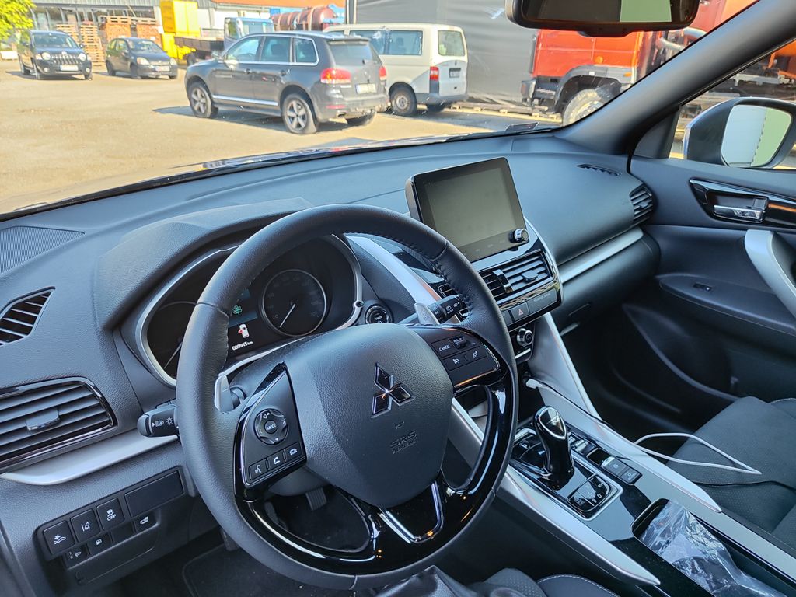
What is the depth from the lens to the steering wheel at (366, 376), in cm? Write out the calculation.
Edges: (345, 204), (345, 587)
True size across the line of sight ≈ 40.5 cm
Size in the image = 587 - 204 = 383 px
Focal length ≈ 530 px
Distance = focal length · true size / size in the image = 530 · 40.5 / 383 = 56.0 cm
